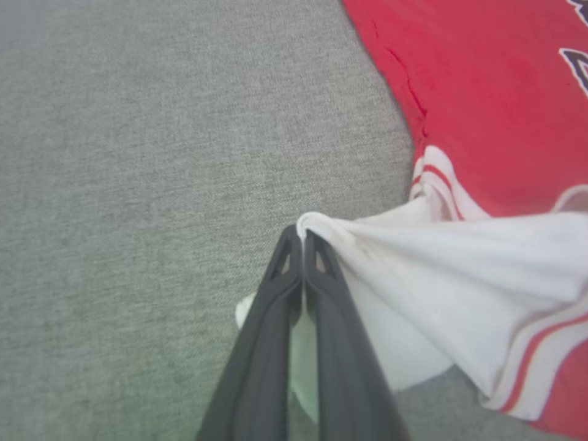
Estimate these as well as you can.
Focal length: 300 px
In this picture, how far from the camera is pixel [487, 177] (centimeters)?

I'd say 11.9 cm.

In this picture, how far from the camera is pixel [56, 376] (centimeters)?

I'd say 10.8 cm.

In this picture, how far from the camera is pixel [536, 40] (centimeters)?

I'd say 14.8 cm.

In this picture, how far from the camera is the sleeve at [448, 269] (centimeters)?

I'd say 9.5 cm.

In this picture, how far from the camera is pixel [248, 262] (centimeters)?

I'd say 11.6 cm.

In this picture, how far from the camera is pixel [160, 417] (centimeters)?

I'd say 10.1 cm.

